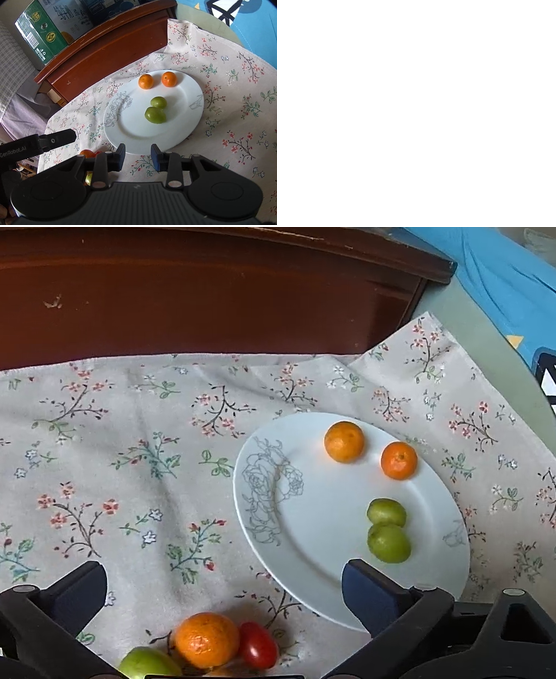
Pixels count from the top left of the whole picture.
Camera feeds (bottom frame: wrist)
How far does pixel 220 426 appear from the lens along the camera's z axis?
33.3cm

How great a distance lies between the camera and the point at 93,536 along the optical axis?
0.230m

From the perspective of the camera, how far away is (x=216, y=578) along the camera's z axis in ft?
0.789

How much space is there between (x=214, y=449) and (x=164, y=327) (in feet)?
0.398

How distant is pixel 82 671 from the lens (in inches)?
2.31

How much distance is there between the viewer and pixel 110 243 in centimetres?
25.5

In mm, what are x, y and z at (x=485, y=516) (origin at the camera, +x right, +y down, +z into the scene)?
(211, 62, 369)

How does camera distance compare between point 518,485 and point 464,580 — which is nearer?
point 464,580

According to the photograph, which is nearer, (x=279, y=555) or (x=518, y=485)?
(x=279, y=555)

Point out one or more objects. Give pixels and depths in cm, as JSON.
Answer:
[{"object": "red tomato", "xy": [258, 644], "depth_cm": 20.3}, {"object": "dark wooden cabinet", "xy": [192, 297], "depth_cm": 32.5}, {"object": "floral cloth", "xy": [6, 472], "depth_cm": 23.5}, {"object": "half-hidden green fruit", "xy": [146, 663], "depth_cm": 16.8}, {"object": "white plate", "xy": [311, 527], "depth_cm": 28.8}]

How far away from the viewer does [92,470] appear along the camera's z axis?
0.858ft

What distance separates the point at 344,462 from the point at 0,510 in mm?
265

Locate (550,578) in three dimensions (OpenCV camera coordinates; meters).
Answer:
(0.272, 0.117, 0.321)

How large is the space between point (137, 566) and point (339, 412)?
0.256 metres

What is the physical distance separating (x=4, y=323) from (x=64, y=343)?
0.184ft

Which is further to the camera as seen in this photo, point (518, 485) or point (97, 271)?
point (518, 485)

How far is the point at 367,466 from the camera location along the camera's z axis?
1.158ft

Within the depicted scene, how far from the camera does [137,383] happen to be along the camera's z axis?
12.83 inches
